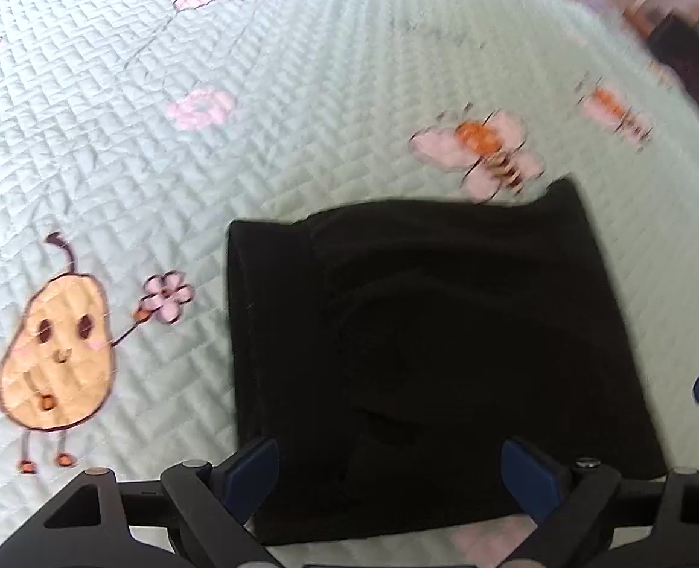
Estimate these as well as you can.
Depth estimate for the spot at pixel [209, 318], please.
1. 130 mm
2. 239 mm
2
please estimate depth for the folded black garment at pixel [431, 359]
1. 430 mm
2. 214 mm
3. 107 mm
2
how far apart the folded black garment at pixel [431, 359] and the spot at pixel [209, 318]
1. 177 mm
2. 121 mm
2
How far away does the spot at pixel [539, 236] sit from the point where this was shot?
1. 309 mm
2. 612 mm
1
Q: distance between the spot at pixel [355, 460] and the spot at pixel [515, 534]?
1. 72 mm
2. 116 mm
2
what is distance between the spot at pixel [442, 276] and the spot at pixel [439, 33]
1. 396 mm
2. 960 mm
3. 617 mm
1
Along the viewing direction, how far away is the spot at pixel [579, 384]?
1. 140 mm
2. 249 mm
2
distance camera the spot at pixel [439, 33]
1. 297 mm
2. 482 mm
2
